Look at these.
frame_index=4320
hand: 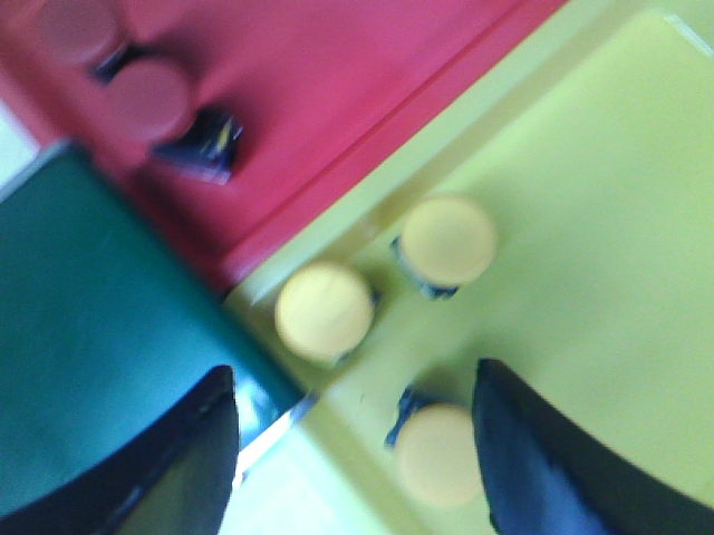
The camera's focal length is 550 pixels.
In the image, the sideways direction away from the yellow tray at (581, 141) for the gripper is left.
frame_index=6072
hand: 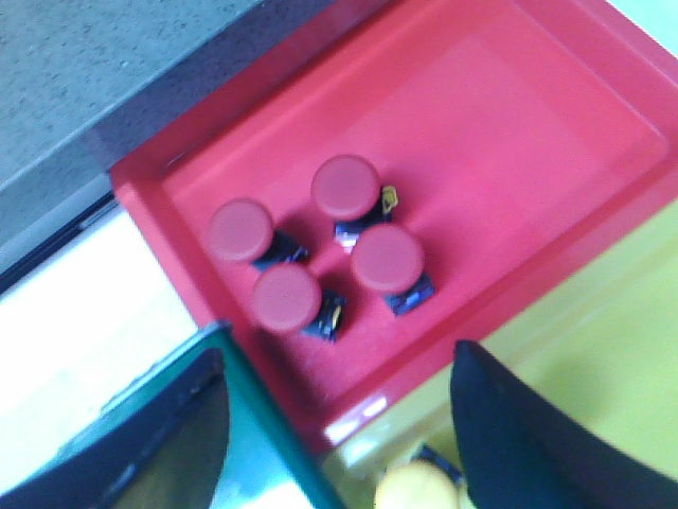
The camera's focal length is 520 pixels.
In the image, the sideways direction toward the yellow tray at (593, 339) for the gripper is right.
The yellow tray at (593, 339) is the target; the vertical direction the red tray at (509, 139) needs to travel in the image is down.
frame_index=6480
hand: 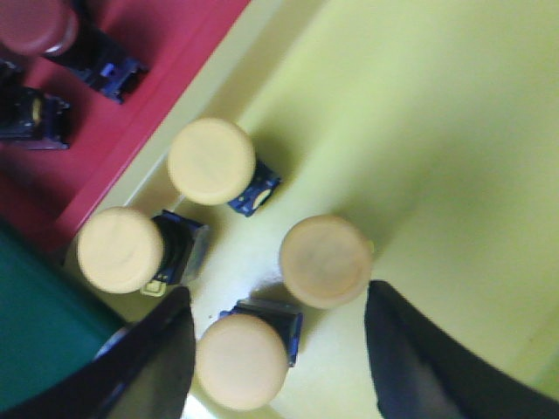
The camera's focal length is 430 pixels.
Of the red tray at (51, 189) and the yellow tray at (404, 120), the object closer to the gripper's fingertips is the yellow tray.
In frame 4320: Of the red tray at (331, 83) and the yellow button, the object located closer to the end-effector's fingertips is the yellow button.
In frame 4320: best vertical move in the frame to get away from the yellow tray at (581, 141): down
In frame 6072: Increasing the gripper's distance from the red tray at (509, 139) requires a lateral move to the left.
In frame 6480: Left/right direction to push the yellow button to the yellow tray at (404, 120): right.
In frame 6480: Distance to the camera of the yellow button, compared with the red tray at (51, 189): closer.
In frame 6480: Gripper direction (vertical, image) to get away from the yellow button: down.
